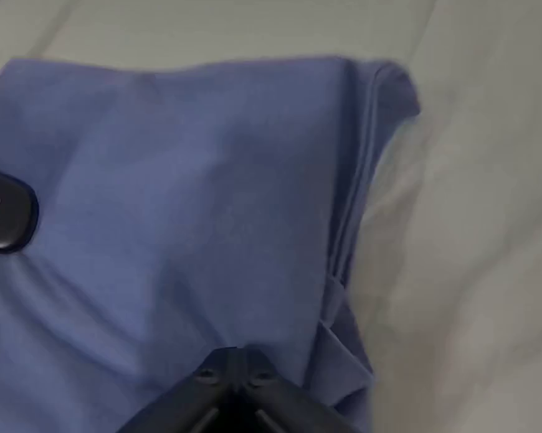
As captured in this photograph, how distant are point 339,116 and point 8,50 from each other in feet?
1.416

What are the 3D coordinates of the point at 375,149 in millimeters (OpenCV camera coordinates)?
(46, -29, 150)

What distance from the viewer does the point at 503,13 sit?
0.172 m

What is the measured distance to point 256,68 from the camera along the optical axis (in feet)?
0.544

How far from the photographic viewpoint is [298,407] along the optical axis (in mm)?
74

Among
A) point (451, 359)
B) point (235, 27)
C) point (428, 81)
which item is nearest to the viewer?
point (451, 359)

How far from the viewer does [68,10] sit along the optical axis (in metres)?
0.317

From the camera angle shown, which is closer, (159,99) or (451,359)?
(451,359)

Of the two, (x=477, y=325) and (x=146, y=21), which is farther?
(x=146, y=21)

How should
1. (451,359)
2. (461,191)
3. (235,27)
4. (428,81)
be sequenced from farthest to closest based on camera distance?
(235,27), (428,81), (461,191), (451,359)

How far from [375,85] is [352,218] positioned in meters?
0.062

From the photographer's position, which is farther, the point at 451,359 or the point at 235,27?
the point at 235,27

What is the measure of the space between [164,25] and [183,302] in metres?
0.215

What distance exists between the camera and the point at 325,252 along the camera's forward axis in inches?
5.07

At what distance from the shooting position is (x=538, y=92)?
14.6cm

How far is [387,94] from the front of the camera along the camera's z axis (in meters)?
0.151

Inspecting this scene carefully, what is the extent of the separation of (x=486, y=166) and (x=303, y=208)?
86 millimetres

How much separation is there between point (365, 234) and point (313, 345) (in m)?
0.049

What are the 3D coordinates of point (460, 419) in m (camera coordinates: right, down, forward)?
(0.070, 0.073, 0.104)

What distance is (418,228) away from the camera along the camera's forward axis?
13.6 cm

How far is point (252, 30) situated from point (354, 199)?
0.138 metres

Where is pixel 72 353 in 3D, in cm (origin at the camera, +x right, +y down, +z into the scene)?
(-8.4, 6.1, 13.0)

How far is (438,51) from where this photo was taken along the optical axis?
0.169m
